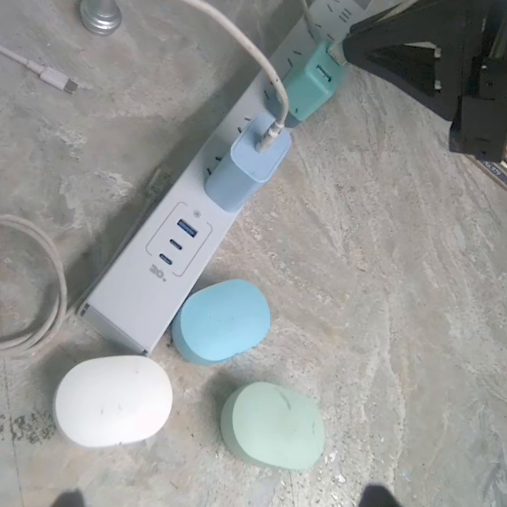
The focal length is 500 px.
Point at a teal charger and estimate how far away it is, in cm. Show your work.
Pixel: (224, 318)
Endpoints: (173, 343), (265, 300)
Apparent size = sqrt((265 - 173)^2 + (343 - 300)^2) = 102 px
Actual size: about 6.1 cm
Distance = focal length * actual size / apparent size = 500 * 6.1 / 102 = 29.9 cm
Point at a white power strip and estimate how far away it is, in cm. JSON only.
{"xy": [140, 293], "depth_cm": 26.7}
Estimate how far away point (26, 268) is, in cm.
28.1
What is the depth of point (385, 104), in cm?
45.8
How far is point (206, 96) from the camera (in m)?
0.378
